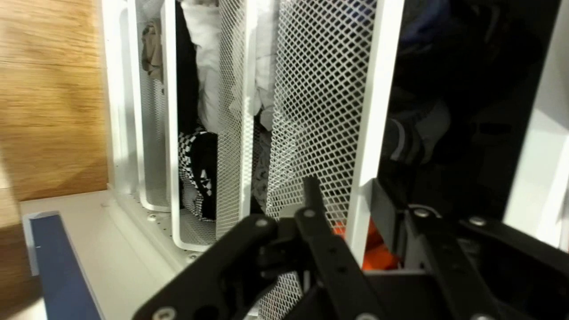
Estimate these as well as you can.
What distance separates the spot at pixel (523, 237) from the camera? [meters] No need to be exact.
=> Around 0.11 m.
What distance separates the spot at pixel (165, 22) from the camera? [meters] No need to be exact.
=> Around 0.45 m.
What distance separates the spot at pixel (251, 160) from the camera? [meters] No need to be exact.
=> Around 0.34 m.
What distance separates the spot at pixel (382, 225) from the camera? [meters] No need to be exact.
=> Around 0.15 m.
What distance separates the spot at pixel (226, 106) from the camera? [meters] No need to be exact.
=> Around 0.41 m.
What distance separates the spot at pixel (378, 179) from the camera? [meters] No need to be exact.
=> Around 0.16 m.
